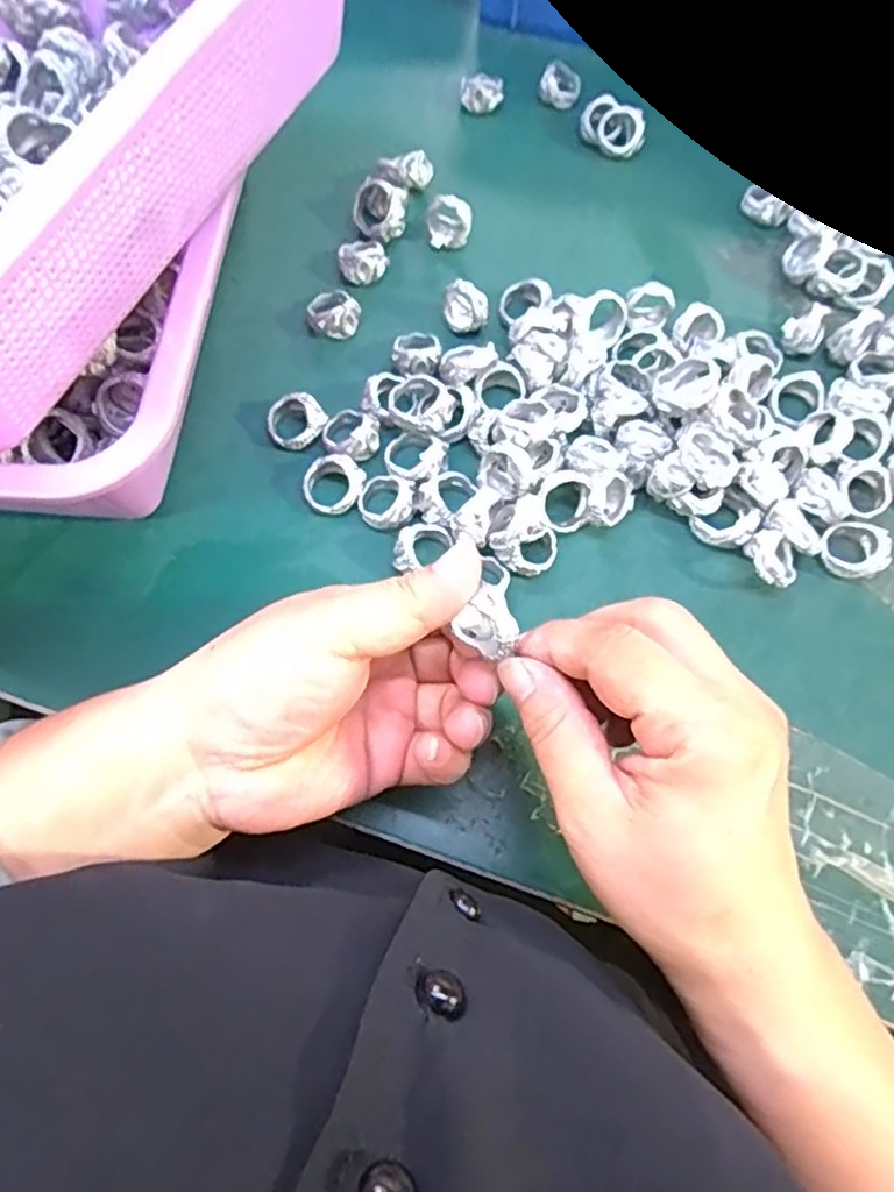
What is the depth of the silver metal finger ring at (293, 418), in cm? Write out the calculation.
Opposite edges: (265, 421), (328, 421)
Physical span ≈ 3.0 cm
Span in the image = 328 - 265 = 63 px
Focal length ≈ 720 px
Depth = focal length × physical span / span in the image = 720 × 3.0 / 63 = 34.3 cm
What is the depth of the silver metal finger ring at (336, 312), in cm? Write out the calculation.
Opposite edges: (306, 314), (361, 314)
Physical span ≈ 2.8 cm
Span in the image = 361 - 306 = 55 px
Depth = focal length × physical span / span in the image = 720 × 2.8 / 55 = 36.7 cm
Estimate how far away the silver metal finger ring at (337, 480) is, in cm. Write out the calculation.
Opposite edges: (302, 484), (365, 484)
Physical span ≈ 2.9 cm
Span in the image = 365 - 302 = 63 px
Depth = focal length × physical span / span in the image = 720 × 2.9 / 63 = 33.1 cm
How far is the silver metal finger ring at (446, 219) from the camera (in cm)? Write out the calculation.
Opposite edges: (449, 194), (449, 251)
Physical span ≈ 3.1 cm
Span in the image = 251 - 194 = 57 px
Depth = focal length × physical span / span in the image = 720 × 3.1 / 57 = 39.2 cm
